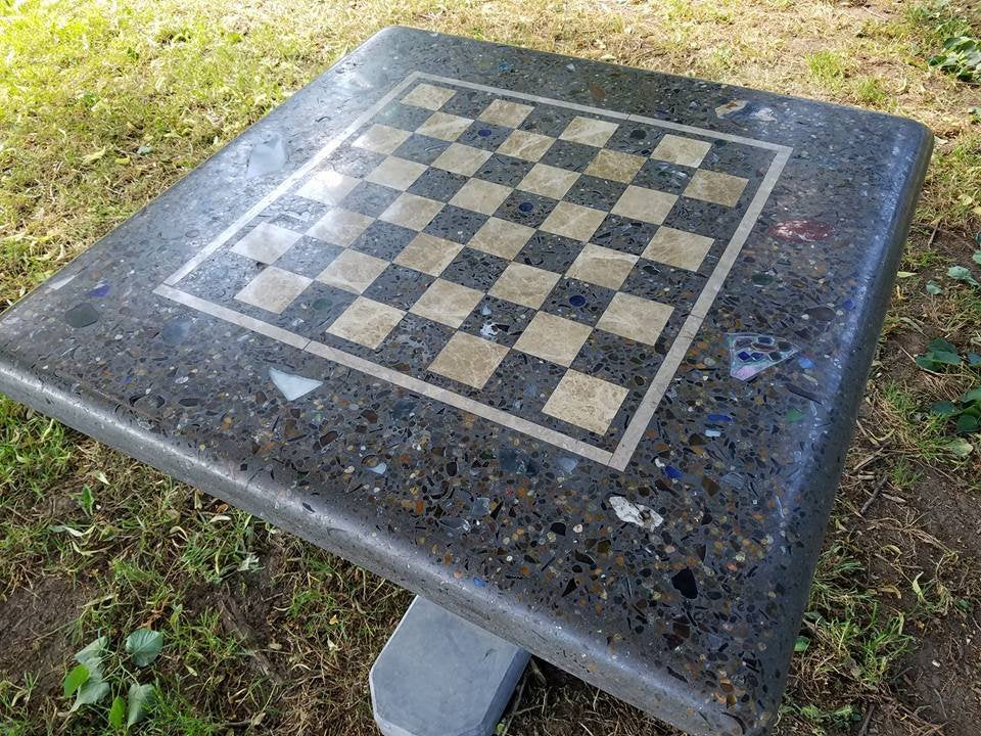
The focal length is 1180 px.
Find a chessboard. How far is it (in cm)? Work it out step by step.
Location: (500, 257)
Endpoints: (157, 292), (740, 246)
Apparent size = sqrt((740 - 157)^2 + (292 - 246)^2) = 585 px
True size ≈ 50.9 cm
Depth = focal length * true size / apparent size = 1180 * 50.9 / 585 = 102.7 cm
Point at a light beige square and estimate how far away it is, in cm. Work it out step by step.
Location: (586, 402)
Endpoints: (549, 398), (621, 403)
Apparent size = sqrt((621 - 549)^2 + (403 - 398)^2) = 72 px
True size ≈ 5.5 cm
Depth = focal length * true size / apparent size = 1180 * 5.5 / 72 = 90.1 cm
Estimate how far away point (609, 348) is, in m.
0.929
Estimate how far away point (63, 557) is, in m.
1.174
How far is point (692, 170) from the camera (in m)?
1.105
